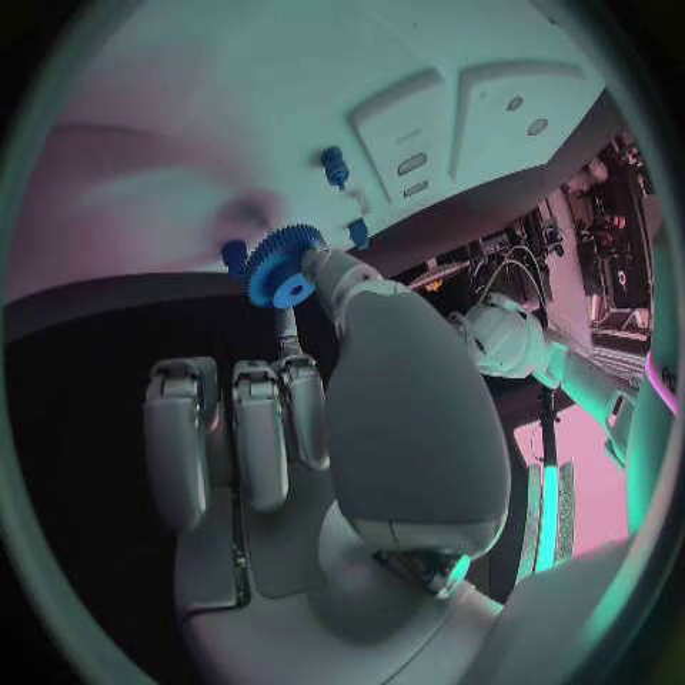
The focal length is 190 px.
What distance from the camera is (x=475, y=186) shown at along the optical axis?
0.541 ft

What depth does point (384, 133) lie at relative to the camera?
3.22 inches

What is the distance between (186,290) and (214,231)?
110 mm

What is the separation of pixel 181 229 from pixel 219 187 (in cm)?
3.8

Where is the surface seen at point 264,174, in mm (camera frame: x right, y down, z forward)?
(-42, -79, 92)

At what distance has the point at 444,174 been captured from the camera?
0.135 metres

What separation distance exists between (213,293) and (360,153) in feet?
0.726

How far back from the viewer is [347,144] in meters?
0.093

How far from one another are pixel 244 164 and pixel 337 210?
0.096 meters

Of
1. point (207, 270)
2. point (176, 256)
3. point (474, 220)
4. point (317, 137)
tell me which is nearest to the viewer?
point (317, 137)

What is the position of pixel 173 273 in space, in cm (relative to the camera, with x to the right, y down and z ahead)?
(-15.1, -5.1, 13.6)

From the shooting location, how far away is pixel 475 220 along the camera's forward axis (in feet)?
0.957

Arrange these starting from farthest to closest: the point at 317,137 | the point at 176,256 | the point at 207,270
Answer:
the point at 207,270 → the point at 176,256 → the point at 317,137

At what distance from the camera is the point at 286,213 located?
13.6 centimetres

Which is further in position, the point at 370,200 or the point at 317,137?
the point at 370,200

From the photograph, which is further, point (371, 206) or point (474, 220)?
point (474, 220)

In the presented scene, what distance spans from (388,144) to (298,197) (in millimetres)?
69

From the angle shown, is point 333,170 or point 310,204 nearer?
point 333,170

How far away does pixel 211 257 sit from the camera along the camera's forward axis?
0.467ft

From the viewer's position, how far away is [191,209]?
0.280 feet

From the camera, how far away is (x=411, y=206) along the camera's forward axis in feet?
0.621

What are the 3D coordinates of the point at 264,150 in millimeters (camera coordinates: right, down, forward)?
(-37, -80, 77)
